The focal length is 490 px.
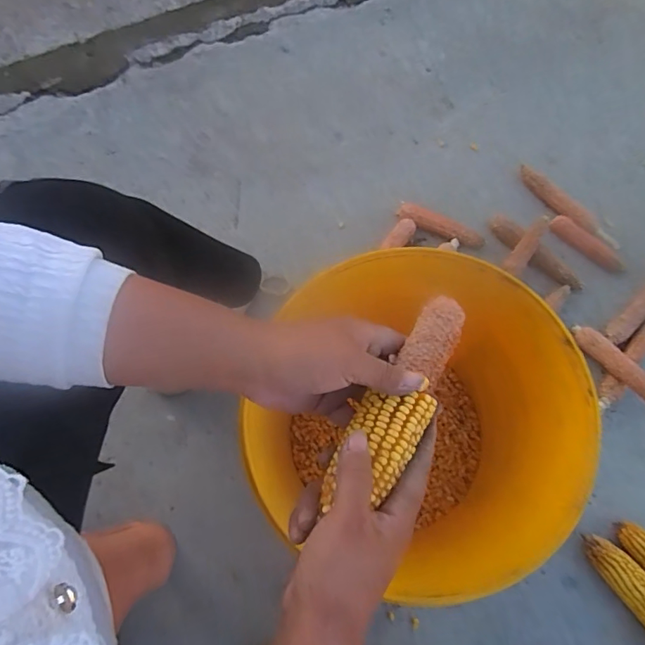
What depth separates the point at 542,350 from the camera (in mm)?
462

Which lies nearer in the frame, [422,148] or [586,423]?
[586,423]

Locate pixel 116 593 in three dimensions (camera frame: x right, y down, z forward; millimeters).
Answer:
(-250, 330, 588)

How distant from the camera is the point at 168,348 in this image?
0.300m

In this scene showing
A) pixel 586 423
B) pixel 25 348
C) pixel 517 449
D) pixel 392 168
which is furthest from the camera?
pixel 392 168

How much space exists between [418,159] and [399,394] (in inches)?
25.51

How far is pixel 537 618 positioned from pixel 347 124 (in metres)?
0.825

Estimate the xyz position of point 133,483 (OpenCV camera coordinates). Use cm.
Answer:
(-27.7, 23.7, 71.3)

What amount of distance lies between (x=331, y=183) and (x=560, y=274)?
40.1 centimetres

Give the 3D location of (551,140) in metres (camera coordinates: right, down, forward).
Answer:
(0.398, -0.314, 0.863)

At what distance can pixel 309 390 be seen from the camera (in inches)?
12.16

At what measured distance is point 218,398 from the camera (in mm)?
738

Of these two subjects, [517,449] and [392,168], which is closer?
[517,449]

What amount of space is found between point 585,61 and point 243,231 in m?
0.694

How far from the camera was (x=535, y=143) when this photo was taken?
86.1 centimetres

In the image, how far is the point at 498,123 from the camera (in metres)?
0.878

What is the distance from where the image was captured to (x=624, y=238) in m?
0.808

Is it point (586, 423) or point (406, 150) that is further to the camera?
point (406, 150)

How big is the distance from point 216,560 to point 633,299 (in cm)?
74.4

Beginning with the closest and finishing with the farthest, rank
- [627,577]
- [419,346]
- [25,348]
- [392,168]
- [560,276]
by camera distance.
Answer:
[25,348] < [419,346] < [627,577] < [560,276] < [392,168]

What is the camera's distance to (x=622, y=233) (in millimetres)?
812

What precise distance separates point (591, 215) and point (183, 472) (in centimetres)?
76.2

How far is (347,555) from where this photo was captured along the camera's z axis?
0.266m
